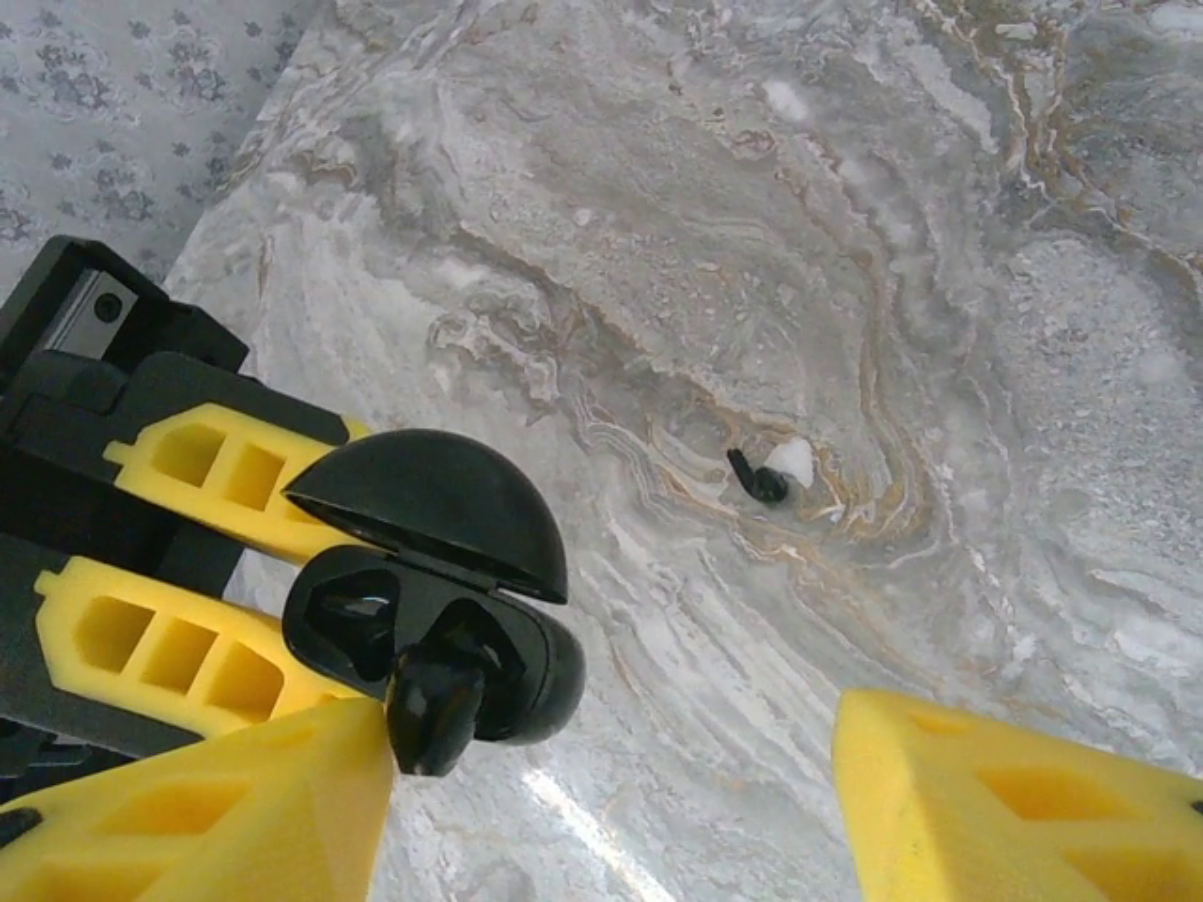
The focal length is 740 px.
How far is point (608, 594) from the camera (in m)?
0.322
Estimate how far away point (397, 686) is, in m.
0.093
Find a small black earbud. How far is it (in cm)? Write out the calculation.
Location: (762, 483)
Opposite edges: (731, 465), (786, 497)
Size in pixels = sqrt((786 - 731)^2 + (497 - 465)^2) = 64 px
Actual size: about 2.7 cm
Distance = focal length * actual size / size in pixels = 740 * 2.7 / 64 = 31.2 cm
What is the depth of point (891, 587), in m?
0.269
